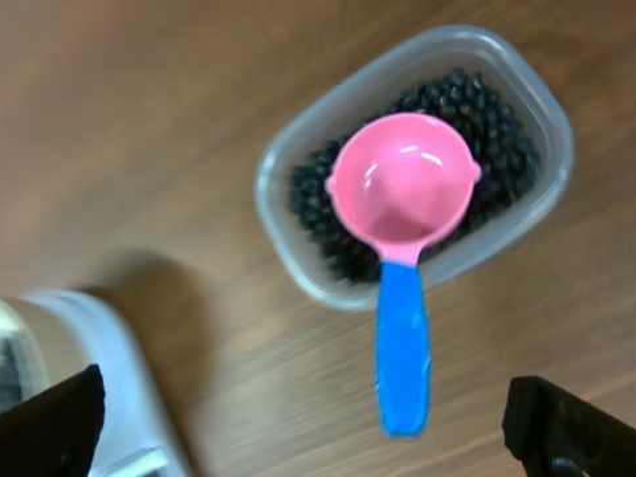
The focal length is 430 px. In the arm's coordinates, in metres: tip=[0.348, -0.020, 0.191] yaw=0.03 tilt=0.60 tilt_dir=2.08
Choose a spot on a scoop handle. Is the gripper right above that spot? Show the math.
Scoop handle: pixel (402, 316)
Where the gripper would land: (387, 333)
Gap right in the picture ≈ 0.007 m
Gap up in the picture ≈ 0.009 m
Picture right, in the arm's axes = (cos(yaw), sin(yaw)) = (cos(0.03), sin(0.03)) = (1.000, 0.030)
Picture up, in the arm's axes = (-sin(yaw), cos(yaw)) = (-0.030, 1.000)
Move = gap right × picture right + gap up × picture up = 0.007 × (1.000, 0.030) + 0.009 × (-0.030, 1.000) = (0.007, 0.009) m
Goal = tip + move = (0.348, -0.020) + (0.007, 0.009) = (0.355, -0.011) m
Distance to move = √(0.007² + 0.009²) = 0.011 m
Lined up (within 0.02 m)? 0.011 < 0.02, so yes
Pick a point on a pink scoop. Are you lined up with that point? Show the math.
Pink scoop: pixel (404, 176)
Where the gripper would land: (387, 333)
Gap right in the picture ≈ 0.006 m
Gap up in the picture ≈ 0.087 m
Picture right, in the arm's axes = (cos(yaw), sin(yaw)) = (cos(0.03), sin(0.03)) = (1.000, 0.030)
Picture up, in the arm's axes = (-sin(yaw), cos(yaw)) = (-0.030, 1.000)
Move = gap right × picture right + gap up × picture up = 0.006 × (1.000, 0.030) + 0.087 × (-0.030, 1.000) = (0.003, 0.087) m
Goal = tip + move = (0.348, -0.020) + (0.003, 0.087) = (0.351, 0.067) m
Distance to move = √(0.003² + 0.087²) = 0.087 m
Lined up (within 0.02 m)? 0.087 ≥ 0.02, so no
